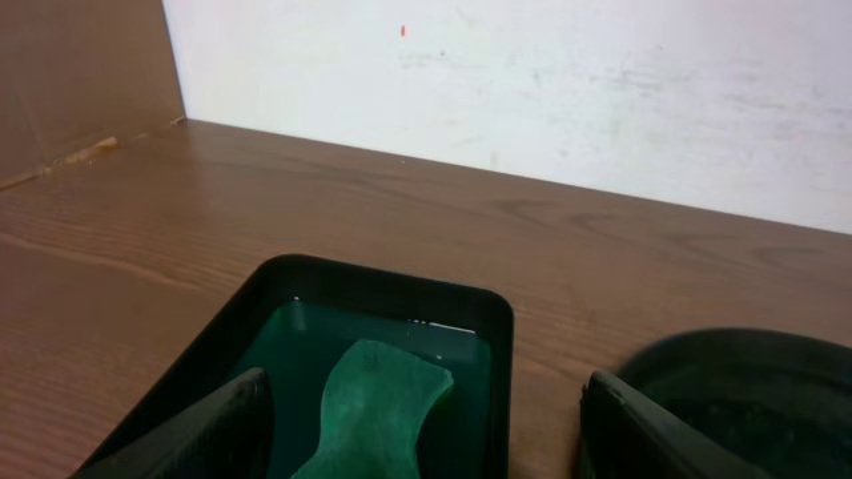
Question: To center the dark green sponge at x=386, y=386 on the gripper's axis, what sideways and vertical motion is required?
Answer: left 24mm, then down 114mm

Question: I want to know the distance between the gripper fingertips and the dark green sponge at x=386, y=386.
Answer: 165mm

